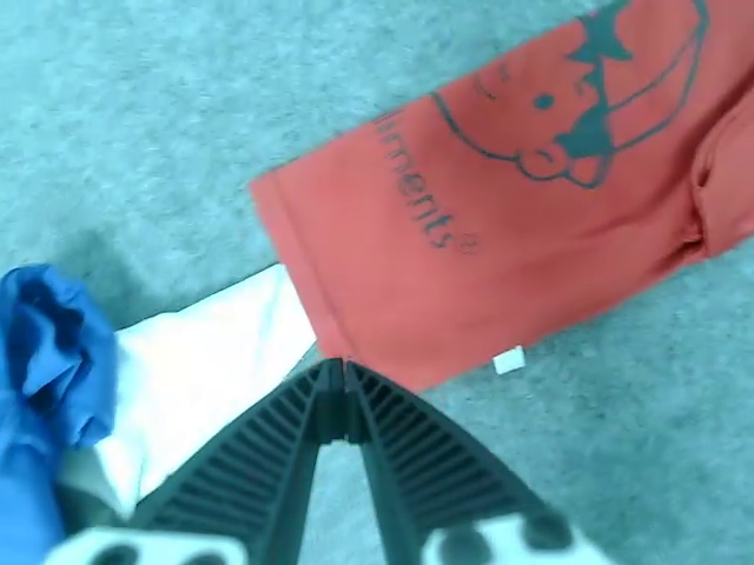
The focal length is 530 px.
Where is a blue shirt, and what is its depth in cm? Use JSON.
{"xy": [47, 354], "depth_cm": 25.8}
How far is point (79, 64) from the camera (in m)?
0.330
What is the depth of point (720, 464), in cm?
26.2
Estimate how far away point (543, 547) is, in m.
0.072
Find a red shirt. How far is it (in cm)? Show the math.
Location: (495, 200)
Opposite edges: (485, 66), (602, 311)
Apparent size = sqrt((602 - 485)^2 + (311 - 66)^2) = 272 px
True size ≈ 14.5 cm
Distance = focal length * true size / apparent size = 530 * 14.5 / 272 = 28.3 cm
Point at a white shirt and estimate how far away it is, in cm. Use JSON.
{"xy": [202, 377], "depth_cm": 28.8}
